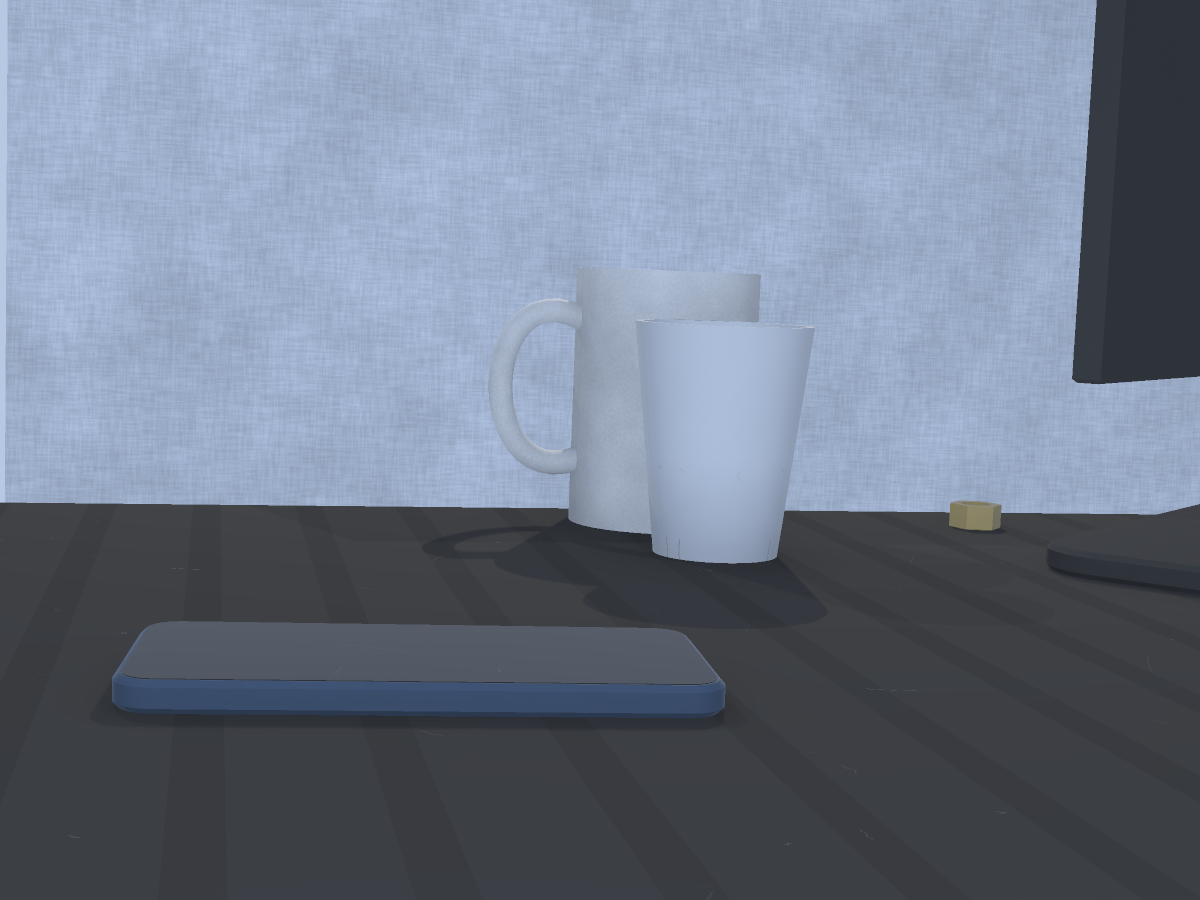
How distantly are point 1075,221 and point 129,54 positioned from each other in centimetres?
60.9

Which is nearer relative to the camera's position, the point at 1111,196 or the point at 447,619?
the point at 1111,196

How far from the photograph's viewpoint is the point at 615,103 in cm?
112.6

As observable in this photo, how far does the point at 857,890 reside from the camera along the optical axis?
317 millimetres

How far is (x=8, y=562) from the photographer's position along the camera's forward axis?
1.996 feet

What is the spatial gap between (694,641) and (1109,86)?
7.48 inches

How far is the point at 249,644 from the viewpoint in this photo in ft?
1.502

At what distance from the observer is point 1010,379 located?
3.936 ft

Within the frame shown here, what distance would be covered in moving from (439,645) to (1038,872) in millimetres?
183

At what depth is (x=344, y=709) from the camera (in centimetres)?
42.2

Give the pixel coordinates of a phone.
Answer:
[415,671]

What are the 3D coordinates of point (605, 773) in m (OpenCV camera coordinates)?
(0.001, 0.068, 0.384)

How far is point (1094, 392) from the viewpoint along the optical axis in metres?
1.213

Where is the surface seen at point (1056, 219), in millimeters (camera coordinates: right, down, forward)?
(300, -151, 1194)

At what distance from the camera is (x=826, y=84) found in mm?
1152

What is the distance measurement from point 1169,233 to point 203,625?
28.8 centimetres

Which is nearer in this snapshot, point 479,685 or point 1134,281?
point 479,685

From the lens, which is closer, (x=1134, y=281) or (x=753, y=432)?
(x=1134, y=281)
